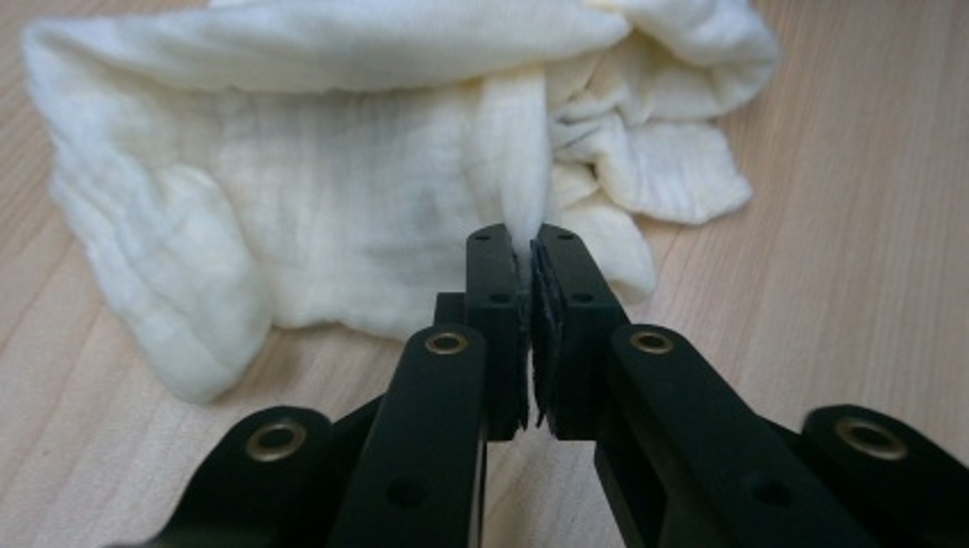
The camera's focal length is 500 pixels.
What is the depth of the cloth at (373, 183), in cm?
12.8
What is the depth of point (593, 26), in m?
0.107
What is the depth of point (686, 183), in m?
0.137
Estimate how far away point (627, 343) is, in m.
0.073
